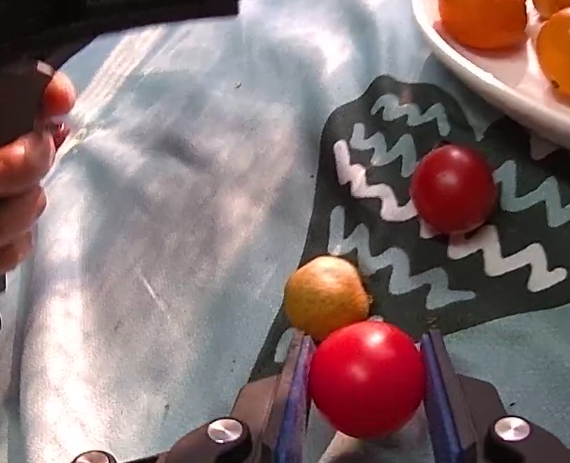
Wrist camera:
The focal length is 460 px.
Question: I want to know how far the red tomato located at <366, 378> is from the small matte yellow-orange fruit located at <327, 296>. I need it in centimeters.
Answer: 3.7cm

Question: I want to know how far the point at <375, 206> is from the point at <51, 313>. I need it in centimeters.
Answer: 16.3cm

Question: I want to know how far the point at <329, 307> is from the point at <491, 346>. I need it in centimeters.
Answer: 5.2cm

